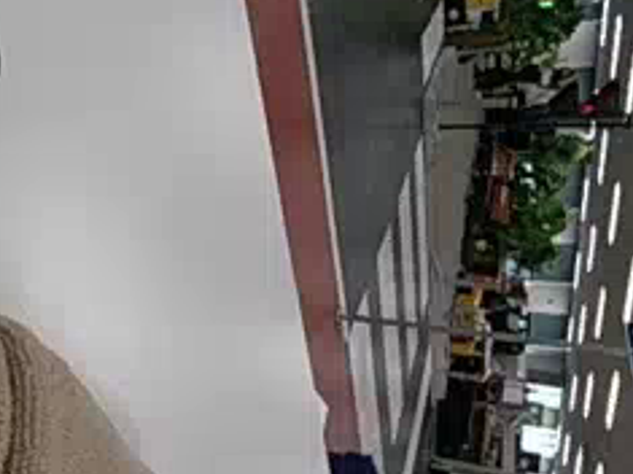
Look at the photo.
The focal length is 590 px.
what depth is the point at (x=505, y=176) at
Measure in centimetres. approx. 932.1cm
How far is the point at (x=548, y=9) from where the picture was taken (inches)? approx. 331.9in
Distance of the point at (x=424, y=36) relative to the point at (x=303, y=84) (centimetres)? approx. 379.7cm
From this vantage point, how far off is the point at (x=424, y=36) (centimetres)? approx. 643.0cm
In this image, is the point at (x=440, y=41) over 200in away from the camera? yes
